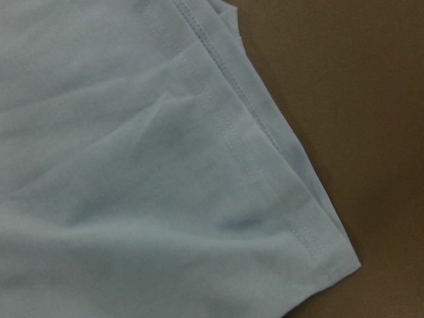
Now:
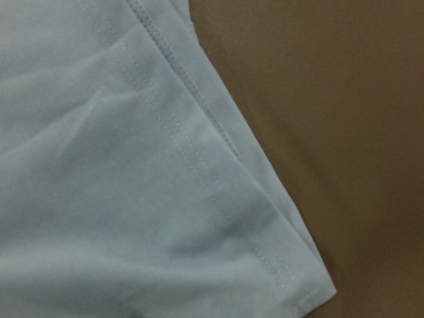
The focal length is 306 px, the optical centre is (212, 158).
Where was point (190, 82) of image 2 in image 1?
[238, 87]
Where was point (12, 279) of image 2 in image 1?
[96, 245]
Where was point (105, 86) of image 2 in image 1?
[168, 91]
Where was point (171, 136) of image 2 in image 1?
[222, 132]
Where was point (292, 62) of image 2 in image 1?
[325, 70]
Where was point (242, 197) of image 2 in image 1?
[281, 184]
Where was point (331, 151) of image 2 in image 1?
[358, 146]
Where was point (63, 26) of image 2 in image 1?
[134, 42]
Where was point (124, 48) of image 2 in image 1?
[184, 60]
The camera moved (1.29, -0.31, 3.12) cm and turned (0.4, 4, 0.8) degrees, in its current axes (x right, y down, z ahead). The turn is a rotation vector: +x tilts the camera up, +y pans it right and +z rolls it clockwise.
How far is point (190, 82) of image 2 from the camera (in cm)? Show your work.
In image 1: (238, 87)
Lens distortion: small
With the camera's turn undone = (238, 87) rotated by (-0.4, -4, -0.8) degrees = (216, 89)
Shift in x = 216 - 190 = 26 px
Pixels from centre = 216 - 212 = 4 px
Depth = (focal length * move right - pixels from centre * move ahead) / shift = (306 * 1.29 - 4 * 3.12) / 26 = (394.74 - 12.48) / 26 = 382.26 / 26 = 14.7 cm
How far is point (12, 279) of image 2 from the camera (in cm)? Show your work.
In image 1: (96, 245)
Lens distortion: small
With the camera's turn undone = (96, 245) rotated by (-0.4, -4, -0.8) degrees = (72, 252)
Shift in x = 72 - 12 = 60 px
Pixels from centre = 72 - 212 = -140 px
Depth = (focal length * move right - pixels from centre * move ahead) / shift = (306 * 1.29 - (-140) * 3.12) / 60 = (394.74 - (-436.8)) / 60 = 831.54 / 60 = 13.9 cm
